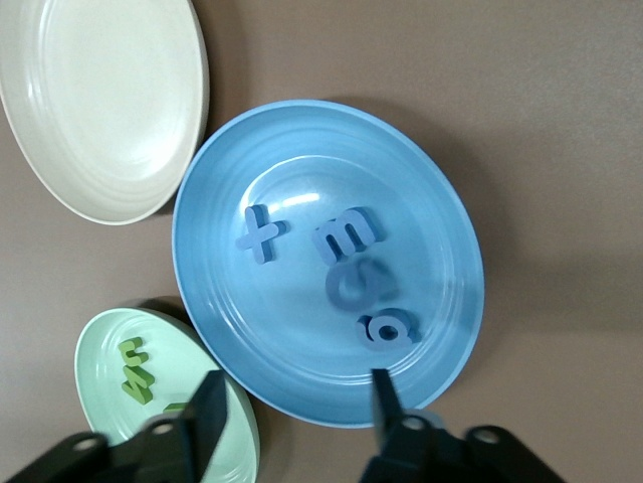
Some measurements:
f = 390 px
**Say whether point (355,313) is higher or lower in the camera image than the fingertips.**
higher

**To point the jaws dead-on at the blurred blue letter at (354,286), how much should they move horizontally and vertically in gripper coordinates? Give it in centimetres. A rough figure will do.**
right by 3 / up by 3

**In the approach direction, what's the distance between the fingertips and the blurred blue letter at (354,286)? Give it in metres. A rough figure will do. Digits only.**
0.07

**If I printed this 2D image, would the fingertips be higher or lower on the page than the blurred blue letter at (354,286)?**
lower

